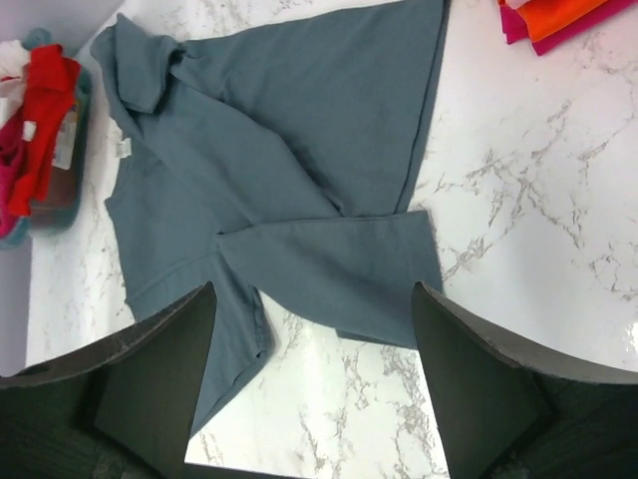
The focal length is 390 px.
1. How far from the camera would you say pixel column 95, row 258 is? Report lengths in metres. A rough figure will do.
About 0.60 m.
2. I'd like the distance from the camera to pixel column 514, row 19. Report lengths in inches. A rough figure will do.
About 10 in.
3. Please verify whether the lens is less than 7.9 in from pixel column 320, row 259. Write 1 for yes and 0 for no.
0
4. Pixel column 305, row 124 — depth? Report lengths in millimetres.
About 376 mm.
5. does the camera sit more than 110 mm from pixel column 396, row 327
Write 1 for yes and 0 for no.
1
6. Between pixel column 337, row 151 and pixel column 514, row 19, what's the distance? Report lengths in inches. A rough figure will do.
About 6 in.
